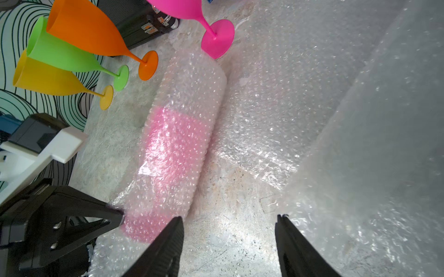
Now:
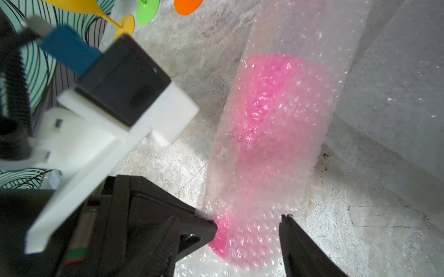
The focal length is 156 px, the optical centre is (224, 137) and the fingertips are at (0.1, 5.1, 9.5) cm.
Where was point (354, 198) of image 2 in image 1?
[261, 192]
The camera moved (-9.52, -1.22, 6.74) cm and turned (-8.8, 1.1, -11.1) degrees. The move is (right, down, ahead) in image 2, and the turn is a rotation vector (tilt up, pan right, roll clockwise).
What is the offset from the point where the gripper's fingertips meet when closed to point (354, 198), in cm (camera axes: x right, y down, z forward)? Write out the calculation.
Same point in image 1: (261, 192)
Lens distortion: small
Corrected for the turn = (261, 192) rotated by (8.8, -1.1, 11.1) degrees = (248, 172)
Disparity in x = 248 - 354 = -106 px
Pixels from centre = 248 - 224 = 24 px
Depth = (focal length × move right - pixels from centre × move ahead) / disparity = (156 × (-9.52) - 24 × 6.74) / (-106) = (-1485.12 - 161.76) / (-106) = -1646.88 / (-106) = 15.5 cm
Right of the camera ≈ 12.9 cm
Down from the camera ≈ 5.8 cm
Offset = (right, down, depth) - fingertips = (12.9, 5.8, 15.5) - (0.1, 5.1, 9.5) = (12.8, 0.7, 6.0) cm
Would closing now pinch that exact spot? no
